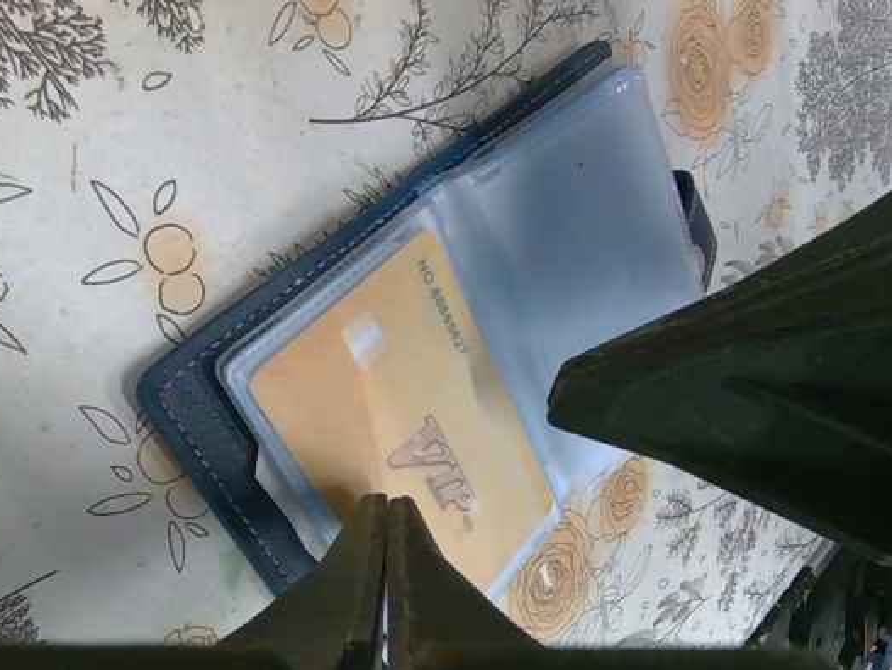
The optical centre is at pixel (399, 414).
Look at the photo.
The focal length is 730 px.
Tell me the x, y, z offset in meters from the gripper's fingertips to the tan-orange card, along camera axes x right, y down, z forward.
-0.001, -0.022, 0.004
